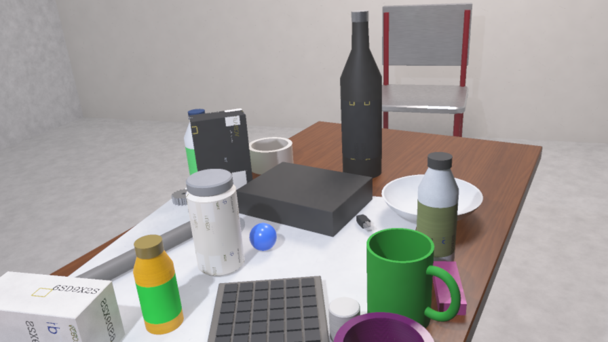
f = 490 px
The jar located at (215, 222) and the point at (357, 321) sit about 22.8 cm from each other.
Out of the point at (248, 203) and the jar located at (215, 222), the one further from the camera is the point at (248, 203).
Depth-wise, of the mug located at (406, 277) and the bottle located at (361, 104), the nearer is the mug.
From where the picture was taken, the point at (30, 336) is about 49.6 cm away.
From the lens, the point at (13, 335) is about 50.1 cm away.
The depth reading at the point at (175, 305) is 55.1 cm.
